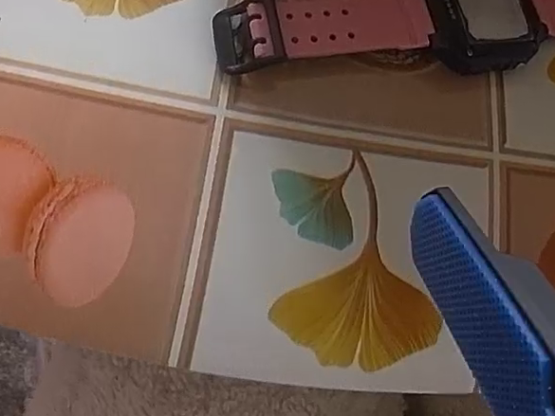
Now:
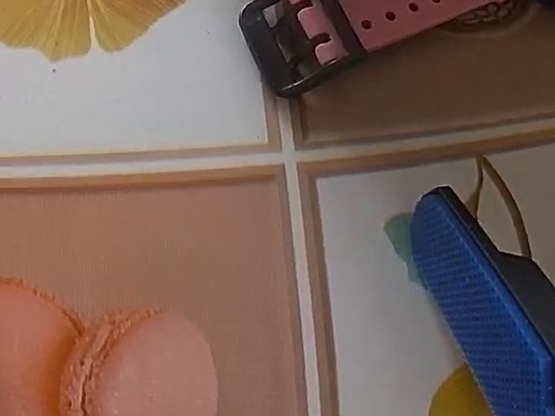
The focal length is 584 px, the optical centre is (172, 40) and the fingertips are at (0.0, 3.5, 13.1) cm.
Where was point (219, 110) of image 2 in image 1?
[185, 71]
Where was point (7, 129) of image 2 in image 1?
[44, 48]
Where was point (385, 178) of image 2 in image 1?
[282, 144]
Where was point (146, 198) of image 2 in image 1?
[121, 112]
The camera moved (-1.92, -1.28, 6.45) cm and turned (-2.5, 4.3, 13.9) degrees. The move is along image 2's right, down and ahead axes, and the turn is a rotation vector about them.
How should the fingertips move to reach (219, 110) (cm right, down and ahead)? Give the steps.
Match in image 1: (185, 71)
Lens distortion: small
Corrected for the turn = (185, 71) rotated by (2.5, -4.3, -13.9) degrees = (146, 47)
Disparity in x = 146 - 219 = -73 px
Pixels from centre = 146 - 172 = -26 px
Depth = (focal length * move right - pixels from centre * move ahead) / disparity = (584 * (-1.92) - (-26) * 6.45) / (-73) = (-1121.28 - (-167.7)) / (-73) = -953.58 / (-73) = 13.1 cm
Right of the camera = (x - centre x) * depth / focal length = (219 - 172) * 13.1 / 584 = 1.1 cm
Down from the camera = (y - centre y) * depth / focal length = (110 - 40) * 13.1 / 584 = 1.6 cm
Offset = (right, down, depth) - fingertips = (1.1, 1.6, 13.1) - (0.0, 3.5, 13.1) = (1.1, -1.9, 0.0) cm
Would the fingertips close on that exact spot? no
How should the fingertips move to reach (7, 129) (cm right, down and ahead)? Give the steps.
Match in image 1: (44, 48)
Lens distortion: small
Corrected for the turn = (44, 48) rotated by (2.5, -4.3, -13.9) degrees = (0, 59)
Disparity in y = 59 - 129 = -70 px
Pixels from centre = 59 - 40 = 19 px
Depth = (focal length * move down - pixels from centre * move ahead) / disparity = (584 * (-1.28) - 19 * 6.45) / (-70) = (-747.52 - 122.55) / (-70) = -870.07 / (-70) = 12.4 cm
Right of the camera = (x - centre x) * depth / focal length = (7 - 172) * 12.4 / 584 = -3.5 cm
Down from the camera = (y - centre y) * depth / focal length = (129 - 40) * 12.4 / 584 = 1.9 cm
Offset = (right, down, depth) - fingertips = (-3.5, 1.9, 12.4) - (0.0, 3.5, 13.1) = (-3.5, -1.6, -0.7) cm
Would the fingertips close on that exact spot? maybe
